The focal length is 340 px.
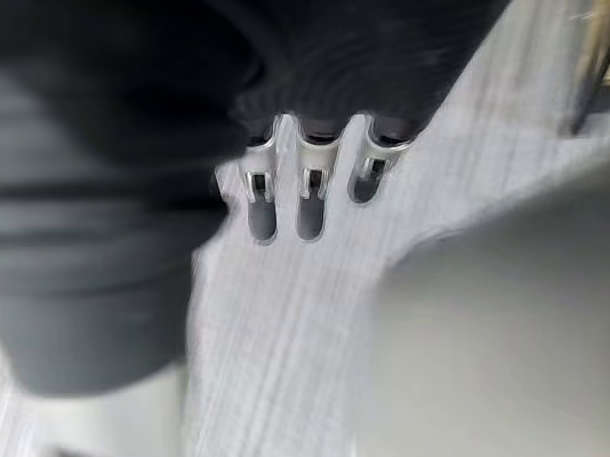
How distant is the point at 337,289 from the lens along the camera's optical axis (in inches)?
22.58

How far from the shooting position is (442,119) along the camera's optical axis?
56.9 cm

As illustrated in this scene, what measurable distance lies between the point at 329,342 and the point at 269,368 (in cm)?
12.4

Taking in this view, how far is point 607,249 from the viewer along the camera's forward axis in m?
0.110

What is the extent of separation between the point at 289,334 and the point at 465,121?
44.9 cm

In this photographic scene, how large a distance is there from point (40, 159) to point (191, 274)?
3.2 cm

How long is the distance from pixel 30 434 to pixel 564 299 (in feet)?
3.829

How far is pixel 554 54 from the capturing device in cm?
52.2

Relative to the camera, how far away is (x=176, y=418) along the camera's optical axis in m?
0.064

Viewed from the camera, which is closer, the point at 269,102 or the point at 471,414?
the point at 269,102

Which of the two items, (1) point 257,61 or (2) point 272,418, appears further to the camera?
(2) point 272,418

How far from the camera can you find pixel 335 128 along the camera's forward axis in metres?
0.128

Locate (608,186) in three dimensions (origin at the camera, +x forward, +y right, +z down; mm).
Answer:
(116, 99, -13)

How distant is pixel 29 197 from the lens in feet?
0.133

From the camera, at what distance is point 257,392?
1.930ft

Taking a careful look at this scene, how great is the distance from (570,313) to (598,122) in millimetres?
512

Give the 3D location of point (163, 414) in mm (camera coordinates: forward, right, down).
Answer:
(60, -26, 34)

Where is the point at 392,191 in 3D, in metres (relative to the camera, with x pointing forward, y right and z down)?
(0.576, 0.144, -0.060)

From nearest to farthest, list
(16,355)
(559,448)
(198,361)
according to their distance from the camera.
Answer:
1. (16,355)
2. (559,448)
3. (198,361)

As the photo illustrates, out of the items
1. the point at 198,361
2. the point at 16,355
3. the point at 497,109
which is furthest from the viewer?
the point at 198,361

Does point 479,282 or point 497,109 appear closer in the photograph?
point 479,282

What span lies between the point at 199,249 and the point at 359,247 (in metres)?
0.525

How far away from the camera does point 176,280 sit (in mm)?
59
